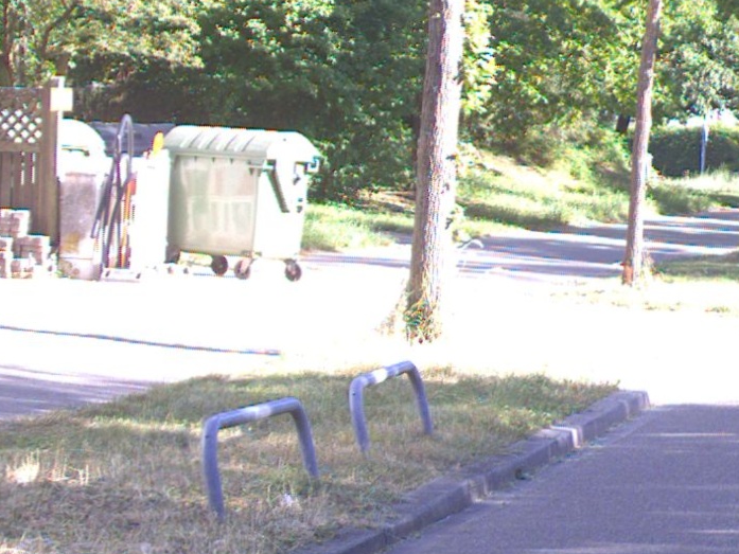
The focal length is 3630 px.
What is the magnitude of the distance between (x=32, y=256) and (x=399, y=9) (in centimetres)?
2703

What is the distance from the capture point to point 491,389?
70.4ft

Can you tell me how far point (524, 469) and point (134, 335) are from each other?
28.2 ft

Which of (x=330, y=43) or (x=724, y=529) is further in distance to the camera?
(x=330, y=43)

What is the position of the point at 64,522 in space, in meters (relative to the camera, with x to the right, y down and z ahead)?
(-1.13, 0.91, 13.63)

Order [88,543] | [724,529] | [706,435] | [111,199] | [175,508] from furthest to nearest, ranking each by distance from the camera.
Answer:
[111,199] > [706,435] > [724,529] > [175,508] > [88,543]

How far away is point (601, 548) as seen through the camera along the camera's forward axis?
1449cm

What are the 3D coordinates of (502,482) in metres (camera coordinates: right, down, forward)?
(0.60, 0.93, 16.51)

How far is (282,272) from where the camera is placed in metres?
35.6

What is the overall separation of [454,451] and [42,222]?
16.1 metres

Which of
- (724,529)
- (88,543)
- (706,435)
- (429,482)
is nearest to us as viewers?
(88,543)

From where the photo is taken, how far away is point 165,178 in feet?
115

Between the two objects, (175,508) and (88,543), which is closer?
(88,543)

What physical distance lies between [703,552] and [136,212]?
19.6 meters

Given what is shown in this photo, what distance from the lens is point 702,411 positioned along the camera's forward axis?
879 inches

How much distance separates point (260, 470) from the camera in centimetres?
1568

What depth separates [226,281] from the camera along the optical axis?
33198 millimetres

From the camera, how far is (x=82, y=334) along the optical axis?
25.1m

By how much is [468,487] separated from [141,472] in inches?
63.1

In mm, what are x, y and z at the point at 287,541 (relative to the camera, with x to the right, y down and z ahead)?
(-300, 970, 13468)

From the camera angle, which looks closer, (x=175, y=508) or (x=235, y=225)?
(x=175, y=508)

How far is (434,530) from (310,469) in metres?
0.75

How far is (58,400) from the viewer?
1951 cm
